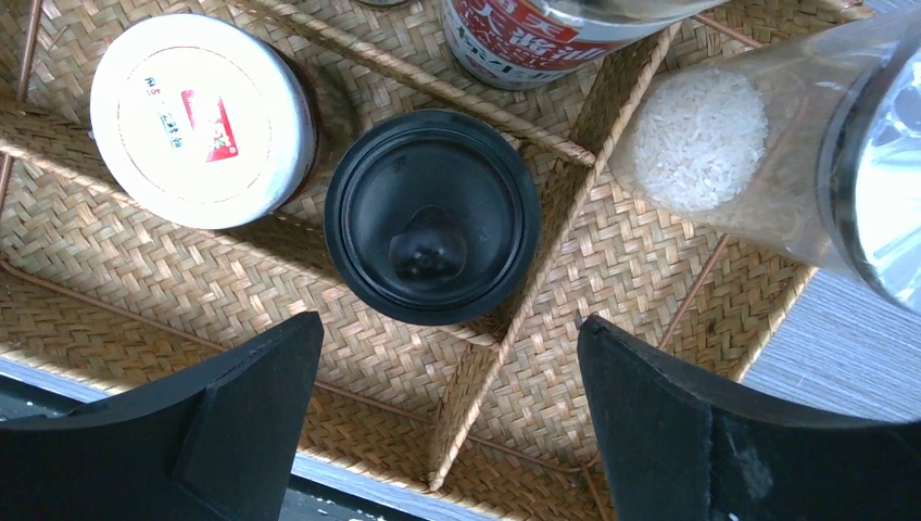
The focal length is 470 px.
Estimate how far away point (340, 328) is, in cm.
25.7
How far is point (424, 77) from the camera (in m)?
0.167
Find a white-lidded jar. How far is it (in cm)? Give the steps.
Pixel: (205, 116)
Endpoints: (149, 210), (253, 37)
Apparent size = sqrt((253 - 149)^2 + (210 - 37)^2) = 202 px
Real size: about 6.1 cm
Depth = focal length * real size / apparent size = 470 * 6.1 / 202 = 14.2 cm
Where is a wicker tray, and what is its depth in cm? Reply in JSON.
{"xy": [654, 271], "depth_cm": 25.3}
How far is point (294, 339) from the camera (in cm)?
12.6
